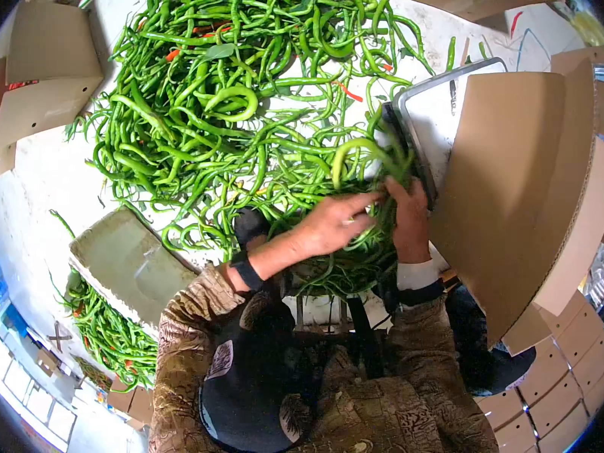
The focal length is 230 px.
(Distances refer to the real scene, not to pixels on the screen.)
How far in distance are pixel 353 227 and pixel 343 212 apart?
2.6cm

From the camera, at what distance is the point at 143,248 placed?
0.489 metres

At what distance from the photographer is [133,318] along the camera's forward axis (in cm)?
36.6

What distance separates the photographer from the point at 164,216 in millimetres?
534

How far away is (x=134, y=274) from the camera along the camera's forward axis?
43.4 cm

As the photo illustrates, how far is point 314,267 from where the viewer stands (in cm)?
62.4

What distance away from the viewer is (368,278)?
56.3cm

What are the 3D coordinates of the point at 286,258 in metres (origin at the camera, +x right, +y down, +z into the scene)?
(-0.021, 0.043, 0.315)

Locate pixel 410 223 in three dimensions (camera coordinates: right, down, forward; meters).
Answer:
(0.153, -0.003, 0.303)

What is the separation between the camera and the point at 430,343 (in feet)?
0.895

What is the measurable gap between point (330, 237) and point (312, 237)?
0.024m

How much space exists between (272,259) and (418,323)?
23.2 centimetres

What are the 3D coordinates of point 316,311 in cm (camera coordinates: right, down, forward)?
(4.4, 25.9, 67.5)

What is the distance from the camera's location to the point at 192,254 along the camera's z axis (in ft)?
1.881

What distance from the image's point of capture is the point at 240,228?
53.1cm
